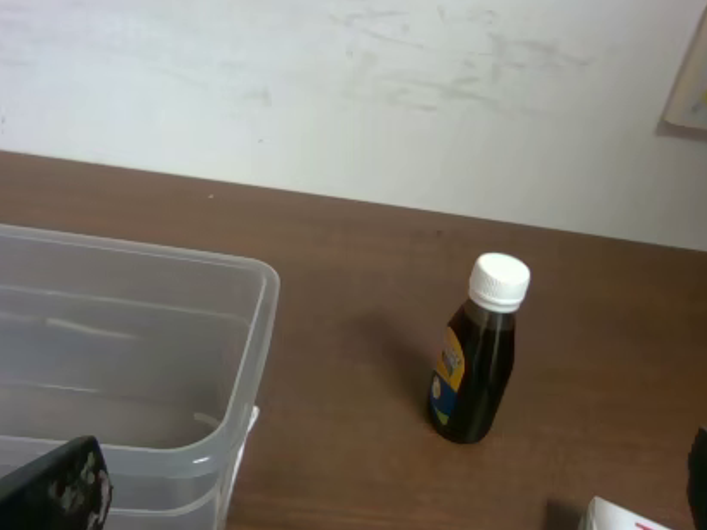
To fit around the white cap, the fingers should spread 1.2 in.
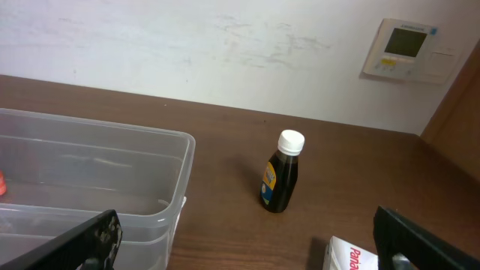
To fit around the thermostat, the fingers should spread 5.2 in.
